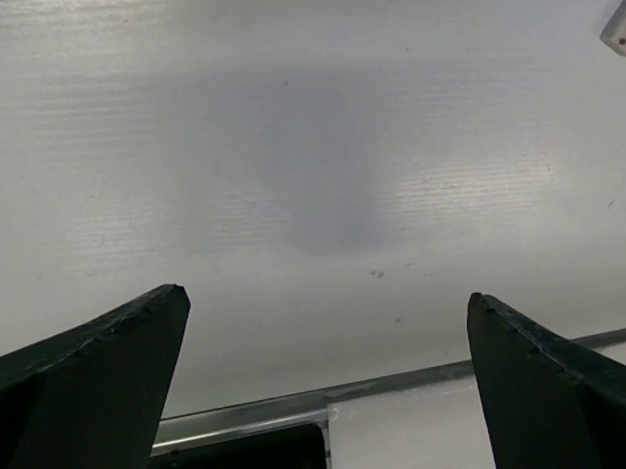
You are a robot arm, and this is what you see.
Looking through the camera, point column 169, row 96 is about 25.5 centimetres away.
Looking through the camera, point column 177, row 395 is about 33.0 centimetres away.
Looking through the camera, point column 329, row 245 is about 30.5 centimetres away.
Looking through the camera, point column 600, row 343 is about 38.2 centimetres away.
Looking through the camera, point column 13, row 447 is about 7.7 centimetres away.
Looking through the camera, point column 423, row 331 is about 34.7 centimetres away.
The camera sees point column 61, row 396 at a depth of 8.9 centimetres.
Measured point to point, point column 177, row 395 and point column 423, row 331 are 16.5 centimetres apart.
